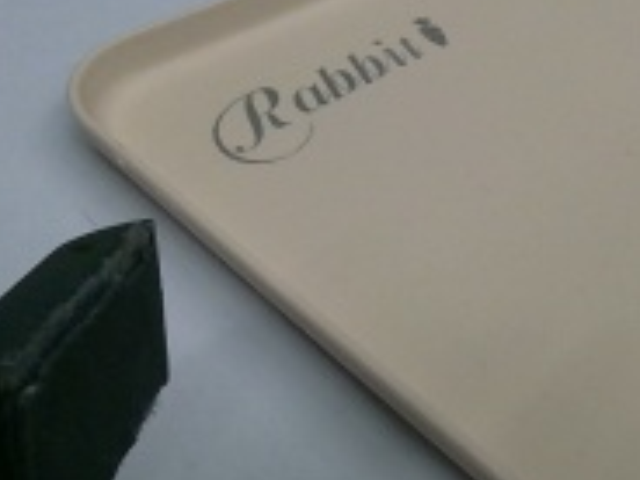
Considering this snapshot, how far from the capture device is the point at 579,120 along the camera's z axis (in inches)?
9.23

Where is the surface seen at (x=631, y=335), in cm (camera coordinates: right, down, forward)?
(7.4, 2.3, 17.4)

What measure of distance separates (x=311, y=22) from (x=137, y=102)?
0.240ft

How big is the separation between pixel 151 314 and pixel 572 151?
0.546 feet

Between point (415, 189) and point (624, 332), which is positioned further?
point (415, 189)

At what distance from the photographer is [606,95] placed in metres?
0.244

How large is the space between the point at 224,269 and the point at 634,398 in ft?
0.336

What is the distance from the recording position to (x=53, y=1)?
292mm

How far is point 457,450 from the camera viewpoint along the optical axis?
0.491 feet

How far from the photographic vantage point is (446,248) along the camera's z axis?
0.640ft

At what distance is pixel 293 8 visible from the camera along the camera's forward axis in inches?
10.92

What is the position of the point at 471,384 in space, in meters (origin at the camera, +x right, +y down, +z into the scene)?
(0.034, 0.032, 0.166)

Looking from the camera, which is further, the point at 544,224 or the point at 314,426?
the point at 544,224

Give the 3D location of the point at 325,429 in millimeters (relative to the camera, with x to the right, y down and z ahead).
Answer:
(2, 40, 163)

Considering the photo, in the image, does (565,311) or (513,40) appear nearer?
(565,311)

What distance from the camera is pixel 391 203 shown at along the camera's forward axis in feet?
0.680

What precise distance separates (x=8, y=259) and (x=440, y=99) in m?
0.135

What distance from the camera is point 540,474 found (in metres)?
0.150

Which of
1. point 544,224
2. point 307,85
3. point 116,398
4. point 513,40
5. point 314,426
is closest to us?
point 116,398

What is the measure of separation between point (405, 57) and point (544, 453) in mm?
152

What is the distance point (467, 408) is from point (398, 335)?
0.024 metres

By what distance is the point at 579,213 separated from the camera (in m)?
0.204

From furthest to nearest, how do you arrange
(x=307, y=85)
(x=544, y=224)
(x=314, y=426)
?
(x=307, y=85), (x=544, y=224), (x=314, y=426)
